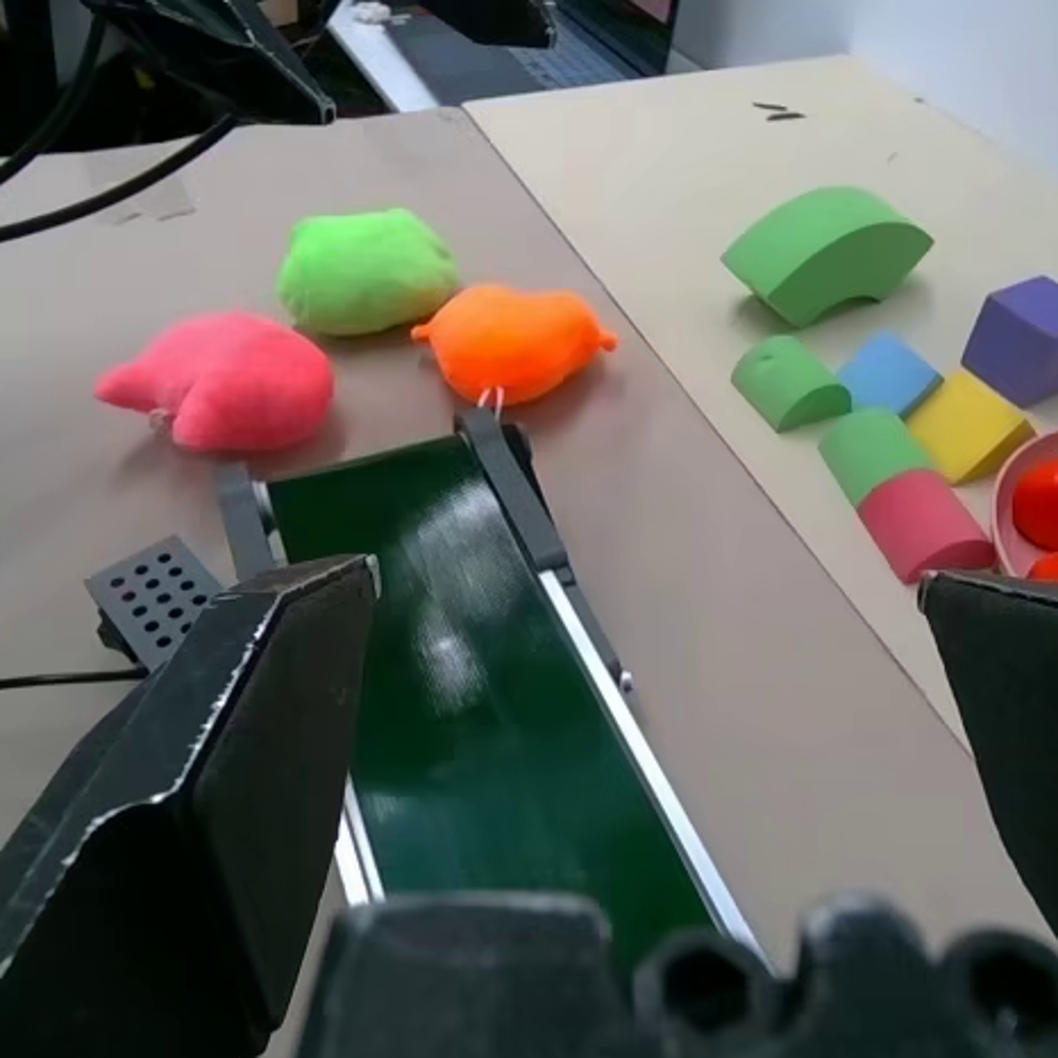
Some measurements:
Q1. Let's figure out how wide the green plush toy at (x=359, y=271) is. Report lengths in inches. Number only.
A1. 3.7

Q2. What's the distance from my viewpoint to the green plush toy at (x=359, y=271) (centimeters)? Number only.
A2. 47.4

